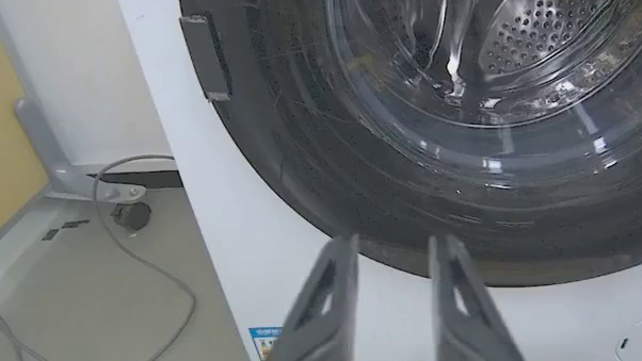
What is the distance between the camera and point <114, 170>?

The estimated depth of point <114, 170> from the camera is 45.8 in.

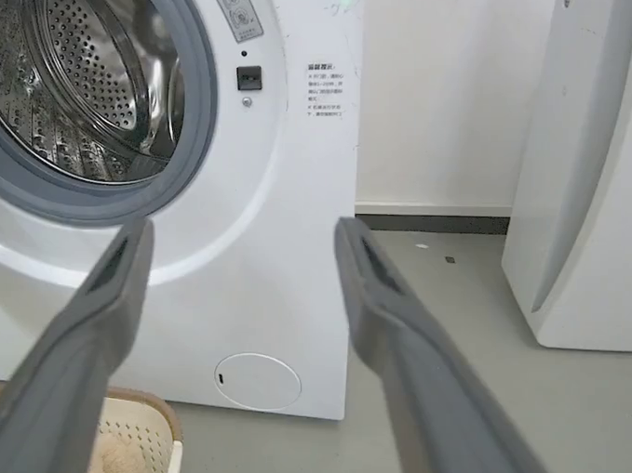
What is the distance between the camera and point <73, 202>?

The estimated depth of point <73, 202> from the camera is 19.5 in.

